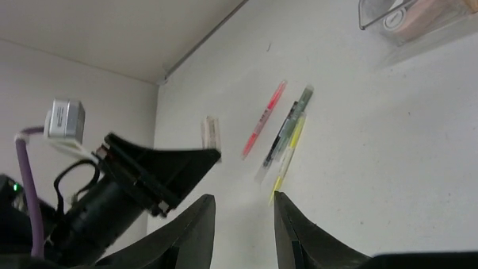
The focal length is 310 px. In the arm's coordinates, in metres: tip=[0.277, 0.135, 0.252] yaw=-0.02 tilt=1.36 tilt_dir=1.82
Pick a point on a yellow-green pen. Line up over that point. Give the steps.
Yellow-green pen: pixel (295, 139)
Going straight down, the gripper lands at: (448, 233)
Error right in the picture ≈ -0.172 m
Error up in the picture ≈ 0.152 m
Picture right, in the arm's axes = (cos(yaw), sin(yaw)) = (cos(-0.02), sin(-0.02)) = (1.000, -0.020)
Picture up, in the arm's axes = (-sin(yaw), cos(yaw)) = (0.020, 1.000)
Move = error right * picture right + error up * picture up = -0.172 * (1.000, -0.020) + 0.152 * (0.020, 1.000) = (-0.169, 0.155) m
New position = tip + move = (0.277, 0.135) + (-0.169, 0.155) = (0.108, 0.290) m
Distance to move = sqrt((-0.169)^2 + 0.155^2) = 0.229 m
Lined up before moving (within 0.02 m)? 0.229 >= 0.02, so no
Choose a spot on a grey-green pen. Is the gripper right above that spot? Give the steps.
Grey-green pen: pixel (307, 94)
Going straight down, the gripper lands at: (448, 233)
Error right in the picture ≈ -0.140 m
Error up in the picture ≈ 0.209 m
Picture right, in the arm's axes = (cos(yaw), sin(yaw)) = (cos(-0.02), sin(-0.02)) = (1.000, -0.020)
Picture up, in the arm's axes = (-sin(yaw), cos(yaw)) = (0.020, 1.000)
Move = error right * picture right + error up * picture up = -0.140 * (1.000, -0.020) + 0.209 * (0.020, 1.000) = (-0.136, 0.212) m
New position = tip + move = (0.277, 0.135) + (-0.136, 0.212) = (0.141, 0.347) m
Distance to move = sqrt((-0.136)^2 + 0.212^2) = 0.252 m
Lined up (within 0.02 m)? 0.252 >= 0.02, so no
